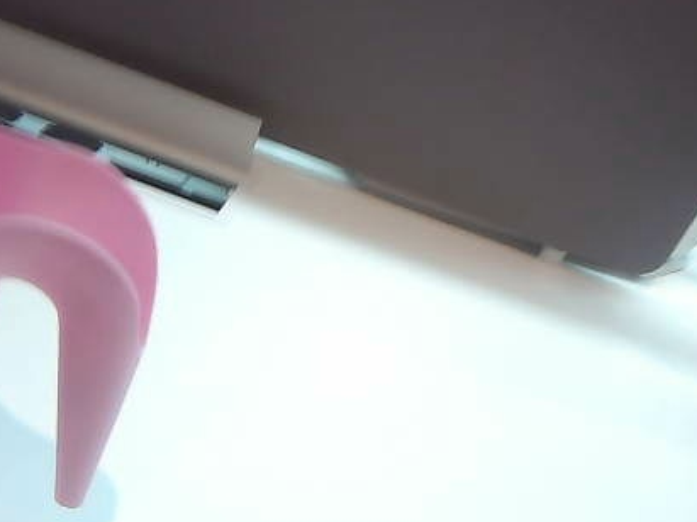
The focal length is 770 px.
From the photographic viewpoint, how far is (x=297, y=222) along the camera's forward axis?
28.49 inches

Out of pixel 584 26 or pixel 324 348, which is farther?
pixel 584 26

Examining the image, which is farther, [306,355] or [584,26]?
[584,26]

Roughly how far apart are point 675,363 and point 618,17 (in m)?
0.318

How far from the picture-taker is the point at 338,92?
752mm

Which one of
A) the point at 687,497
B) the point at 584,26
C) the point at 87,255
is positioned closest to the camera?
the point at 87,255

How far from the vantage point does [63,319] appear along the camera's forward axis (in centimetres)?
27.8

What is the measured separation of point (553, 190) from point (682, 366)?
0.207 metres

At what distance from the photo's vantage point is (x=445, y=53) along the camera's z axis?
0.714 meters

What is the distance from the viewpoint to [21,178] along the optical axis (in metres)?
0.316

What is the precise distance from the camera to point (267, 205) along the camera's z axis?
0.734m

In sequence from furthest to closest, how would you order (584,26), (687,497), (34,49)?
(34,49) → (584,26) → (687,497)

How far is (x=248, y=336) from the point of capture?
566 millimetres

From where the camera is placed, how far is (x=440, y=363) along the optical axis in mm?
612

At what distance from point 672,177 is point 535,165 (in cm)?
12.7

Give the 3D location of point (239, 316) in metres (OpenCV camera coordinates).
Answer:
(-0.083, 0.042, 0.585)

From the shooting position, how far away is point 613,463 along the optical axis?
57.4 centimetres

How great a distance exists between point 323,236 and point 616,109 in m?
0.291

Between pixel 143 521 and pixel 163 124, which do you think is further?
pixel 163 124

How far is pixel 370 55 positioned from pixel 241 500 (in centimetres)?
44.3

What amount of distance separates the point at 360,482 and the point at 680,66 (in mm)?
463

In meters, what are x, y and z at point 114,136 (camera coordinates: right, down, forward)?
(-0.228, -0.121, 0.760)

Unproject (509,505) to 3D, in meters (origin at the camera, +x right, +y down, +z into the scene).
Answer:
(0.107, 0.162, 0.504)
